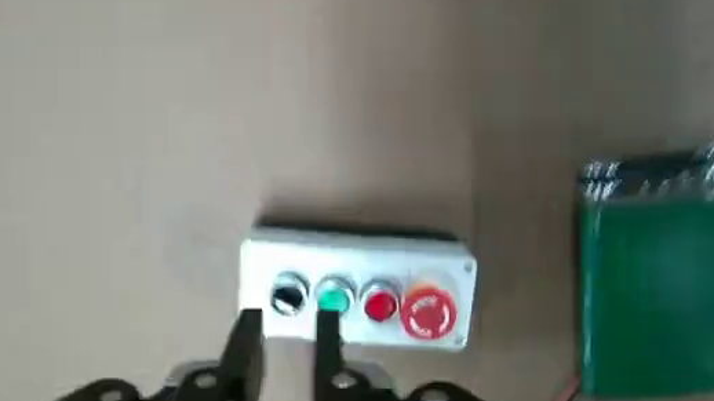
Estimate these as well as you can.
Relative to the gripper, the control box seen at column 401, row 288 is on the right.
To line up with the emergency-stop button, the gripper should sidestep right.
